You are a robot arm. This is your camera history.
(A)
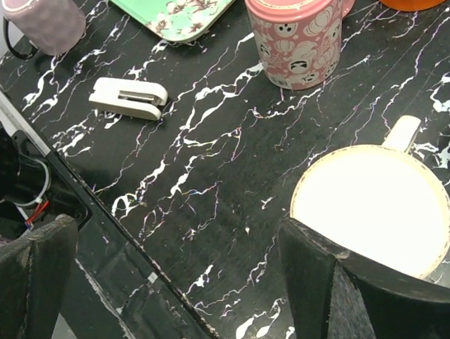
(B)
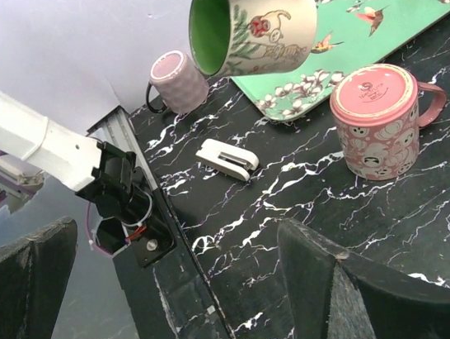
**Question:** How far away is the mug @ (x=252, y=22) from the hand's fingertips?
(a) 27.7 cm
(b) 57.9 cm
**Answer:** (a) 27.7 cm

